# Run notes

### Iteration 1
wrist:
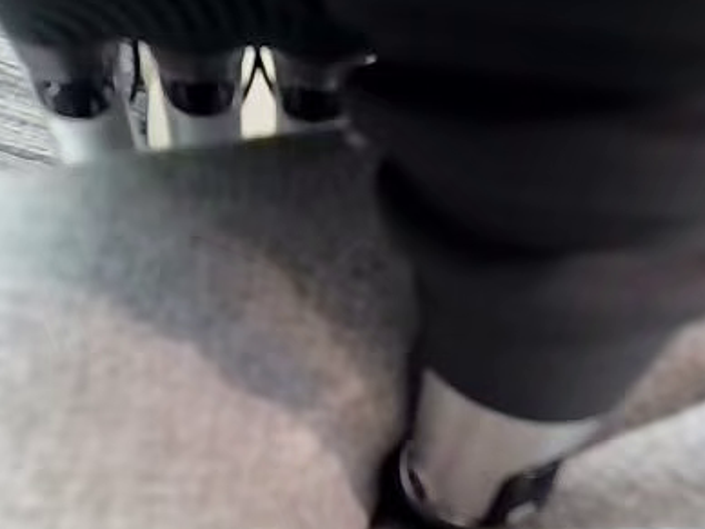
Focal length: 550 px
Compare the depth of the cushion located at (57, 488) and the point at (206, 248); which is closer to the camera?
cushion located at (57, 488)

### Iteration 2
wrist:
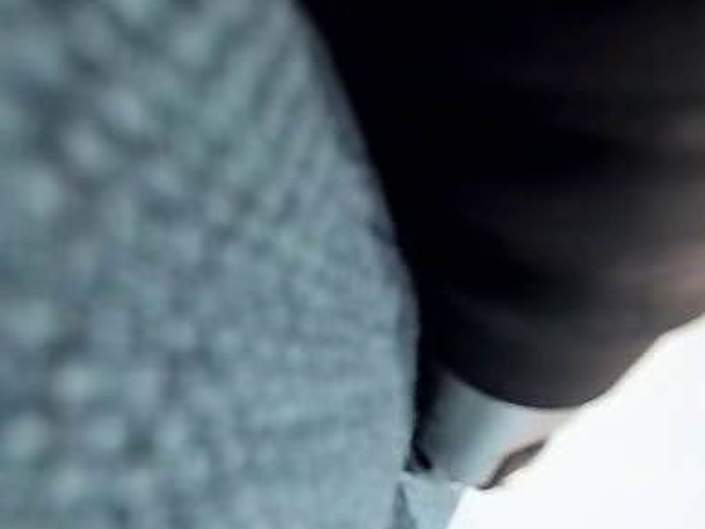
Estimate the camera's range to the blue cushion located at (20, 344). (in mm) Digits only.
34
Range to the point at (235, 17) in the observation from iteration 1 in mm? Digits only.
65
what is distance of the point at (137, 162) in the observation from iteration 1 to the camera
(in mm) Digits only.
82
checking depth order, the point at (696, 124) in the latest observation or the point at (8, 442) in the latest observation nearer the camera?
point at (8, 442) in the latest observation
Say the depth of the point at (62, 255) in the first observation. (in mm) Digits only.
66
